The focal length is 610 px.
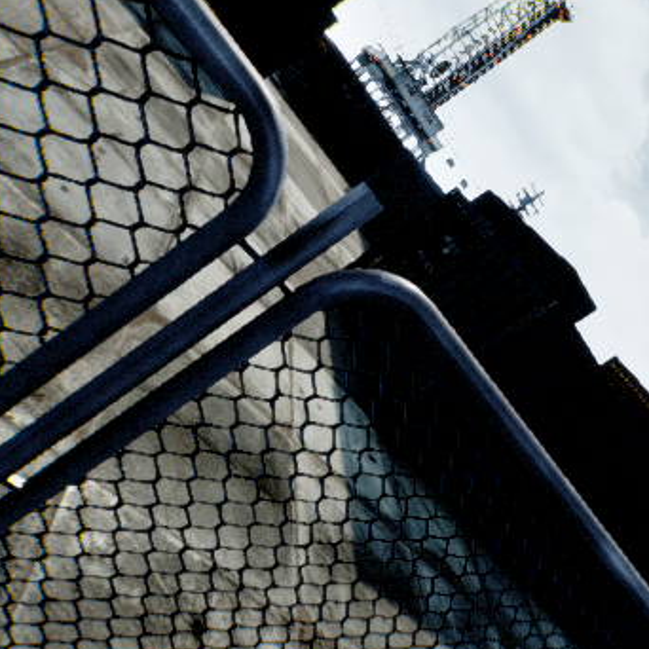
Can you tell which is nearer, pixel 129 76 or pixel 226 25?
pixel 129 76

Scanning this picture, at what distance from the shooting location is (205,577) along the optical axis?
375 cm

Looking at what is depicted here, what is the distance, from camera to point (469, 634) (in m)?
6.66

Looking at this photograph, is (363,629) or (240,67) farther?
(363,629)

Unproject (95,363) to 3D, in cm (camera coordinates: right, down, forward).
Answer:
(-143, 24, 414)

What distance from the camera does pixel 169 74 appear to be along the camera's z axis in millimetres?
10610

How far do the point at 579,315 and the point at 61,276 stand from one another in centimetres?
2577

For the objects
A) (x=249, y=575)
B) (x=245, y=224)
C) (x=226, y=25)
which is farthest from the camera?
(x=226, y=25)

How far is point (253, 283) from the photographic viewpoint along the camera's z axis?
1256 millimetres

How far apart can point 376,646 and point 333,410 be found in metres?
2.92

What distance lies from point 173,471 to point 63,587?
120cm

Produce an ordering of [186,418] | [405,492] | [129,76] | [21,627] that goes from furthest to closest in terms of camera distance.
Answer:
[129,76], [405,492], [186,418], [21,627]

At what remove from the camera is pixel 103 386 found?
1.35 metres

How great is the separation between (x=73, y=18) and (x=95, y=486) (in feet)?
22.4

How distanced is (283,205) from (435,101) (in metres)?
56.6

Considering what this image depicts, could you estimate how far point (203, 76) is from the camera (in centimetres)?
1310

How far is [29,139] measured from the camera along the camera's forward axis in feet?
17.1

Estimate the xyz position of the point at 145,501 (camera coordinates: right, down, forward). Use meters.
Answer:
(-1.01, 1.02, 3.72)

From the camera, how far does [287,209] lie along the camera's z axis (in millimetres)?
12183

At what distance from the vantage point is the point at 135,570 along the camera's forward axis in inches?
132

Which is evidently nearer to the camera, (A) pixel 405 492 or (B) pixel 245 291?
(B) pixel 245 291

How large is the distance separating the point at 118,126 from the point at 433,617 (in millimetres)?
6245

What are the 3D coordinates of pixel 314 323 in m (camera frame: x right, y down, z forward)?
(-0.10, -0.02, 8.91)
